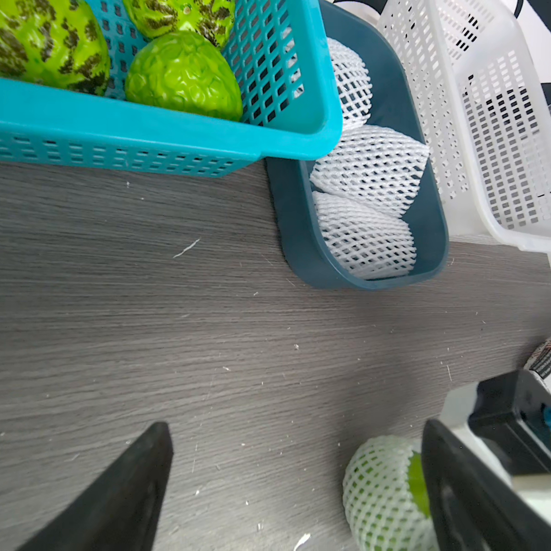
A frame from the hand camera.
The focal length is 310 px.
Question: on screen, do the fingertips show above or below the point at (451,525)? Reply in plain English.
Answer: In the photo, the fingertips are above the point at (451,525).

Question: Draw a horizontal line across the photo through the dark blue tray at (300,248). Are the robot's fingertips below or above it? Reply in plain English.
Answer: The robot's fingertips appear below the dark blue tray at (300,248) in the photo.

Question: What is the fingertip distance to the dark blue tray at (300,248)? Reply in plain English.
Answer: The straight-line distance between the gripper tips and the dark blue tray at (300,248) is 153 mm.

